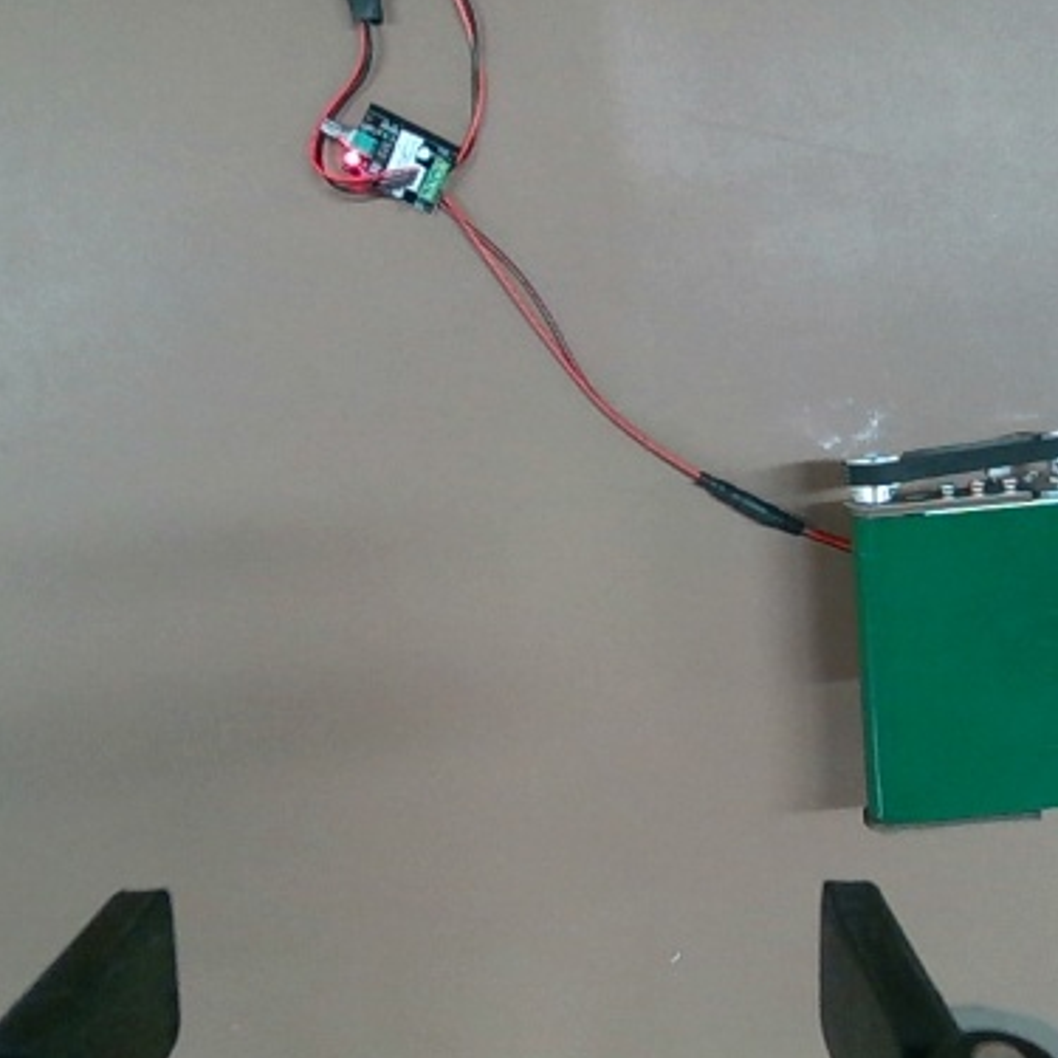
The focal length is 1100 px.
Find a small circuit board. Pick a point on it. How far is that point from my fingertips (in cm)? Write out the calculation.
Where the fingertips would meet: pixel (504, 910), depth ≈ 16.4 cm
Small circuit board: pixel (399, 148), depth ≈ 52.6 cm
Forward = object depth − fingertip depth = 52.6 − 16.4 = 36.2 cm
Right of the fingertips ≈ -7.3 cm
Down from the fingertips ≈ -23.1 cm
Straight-line distance = √(forward² + right² + down²) = √(36.2² + (-7.3)² + (-23.1)²) = 43.6 cm
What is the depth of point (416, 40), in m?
0.527
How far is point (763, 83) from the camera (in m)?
0.531
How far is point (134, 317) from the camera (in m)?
0.548
